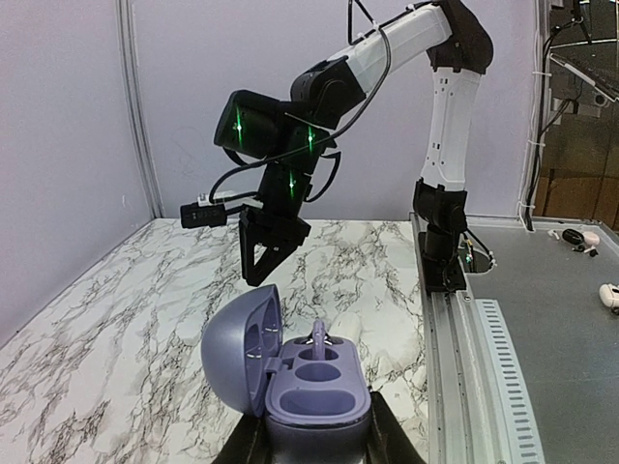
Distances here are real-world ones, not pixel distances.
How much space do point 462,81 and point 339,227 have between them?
0.412 meters

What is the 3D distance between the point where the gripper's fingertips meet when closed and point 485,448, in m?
0.284

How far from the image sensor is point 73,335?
1.423 feet

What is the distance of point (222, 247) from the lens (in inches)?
26.62

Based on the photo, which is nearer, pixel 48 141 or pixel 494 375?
pixel 494 375

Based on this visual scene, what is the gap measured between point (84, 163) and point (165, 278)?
376mm

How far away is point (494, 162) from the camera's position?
25.99 inches

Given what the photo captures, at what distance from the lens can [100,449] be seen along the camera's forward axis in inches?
10.31

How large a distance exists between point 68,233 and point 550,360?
937 millimetres

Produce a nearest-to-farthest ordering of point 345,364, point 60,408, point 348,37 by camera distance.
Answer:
point 345,364 < point 60,408 < point 348,37

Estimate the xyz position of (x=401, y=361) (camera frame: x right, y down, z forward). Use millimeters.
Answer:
(107, 151, 375)

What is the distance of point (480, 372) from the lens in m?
0.343

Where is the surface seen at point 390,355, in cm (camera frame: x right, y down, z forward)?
(9.4, 14.6, 38.4)

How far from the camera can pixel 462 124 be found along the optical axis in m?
0.431

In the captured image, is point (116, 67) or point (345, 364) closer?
point (345, 364)

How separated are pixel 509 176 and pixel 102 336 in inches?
34.84

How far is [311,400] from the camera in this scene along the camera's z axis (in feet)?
0.250

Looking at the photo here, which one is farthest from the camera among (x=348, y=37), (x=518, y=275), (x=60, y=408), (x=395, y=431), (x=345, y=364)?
(x=348, y=37)

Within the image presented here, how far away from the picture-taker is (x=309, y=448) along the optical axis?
0.066 m

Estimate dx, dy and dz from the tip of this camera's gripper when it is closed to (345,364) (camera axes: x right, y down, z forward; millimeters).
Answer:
(8, -15, 0)

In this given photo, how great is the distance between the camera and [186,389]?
35.4 cm

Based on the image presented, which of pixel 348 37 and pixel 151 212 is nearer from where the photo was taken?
pixel 348 37

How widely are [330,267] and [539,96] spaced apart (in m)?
0.589

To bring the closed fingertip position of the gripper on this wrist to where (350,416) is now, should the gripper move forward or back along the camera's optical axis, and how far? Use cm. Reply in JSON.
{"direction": "back", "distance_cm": 2.6}

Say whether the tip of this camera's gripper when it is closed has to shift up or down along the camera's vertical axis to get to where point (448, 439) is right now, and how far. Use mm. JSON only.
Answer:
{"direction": "down", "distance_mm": 153}

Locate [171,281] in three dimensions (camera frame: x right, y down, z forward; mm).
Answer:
(-271, 82, 573)

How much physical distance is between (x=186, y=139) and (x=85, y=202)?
1.033 ft
